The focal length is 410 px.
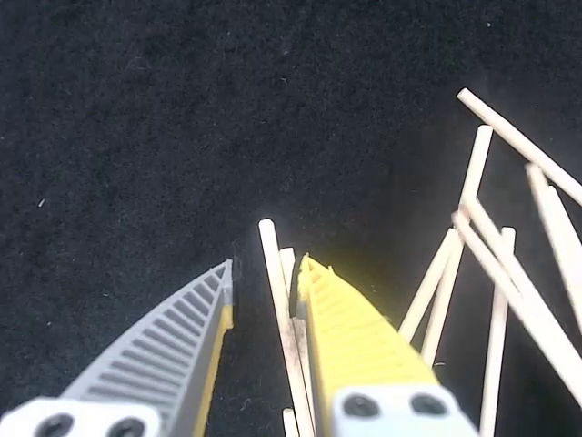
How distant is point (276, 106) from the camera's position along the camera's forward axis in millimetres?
161

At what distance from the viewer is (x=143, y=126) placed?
0.154 m

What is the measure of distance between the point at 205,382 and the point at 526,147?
0.519ft

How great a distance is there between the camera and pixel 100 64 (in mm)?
153

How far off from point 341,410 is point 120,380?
0.145ft

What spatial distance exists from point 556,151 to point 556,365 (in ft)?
0.298

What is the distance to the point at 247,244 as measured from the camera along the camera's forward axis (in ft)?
0.525

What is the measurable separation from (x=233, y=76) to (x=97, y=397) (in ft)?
0.392

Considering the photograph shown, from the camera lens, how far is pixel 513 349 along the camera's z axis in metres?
0.176

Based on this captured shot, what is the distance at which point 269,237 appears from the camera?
0.528 feet

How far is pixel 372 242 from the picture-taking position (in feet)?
0.548

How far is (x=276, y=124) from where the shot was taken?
0.161 metres

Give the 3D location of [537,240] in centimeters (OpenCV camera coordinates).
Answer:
(10.9, 1.2, 17.7)

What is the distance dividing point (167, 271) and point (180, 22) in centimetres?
9.4

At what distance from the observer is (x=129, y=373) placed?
0.279 ft

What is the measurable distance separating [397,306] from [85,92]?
0.478 ft

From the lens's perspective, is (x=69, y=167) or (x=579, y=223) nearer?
(x=69, y=167)

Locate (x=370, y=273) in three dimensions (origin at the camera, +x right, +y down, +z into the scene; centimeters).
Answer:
(3.6, 2.4, 16.7)

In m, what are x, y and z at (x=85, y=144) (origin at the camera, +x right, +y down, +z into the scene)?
(-0.072, -0.025, 0.152)
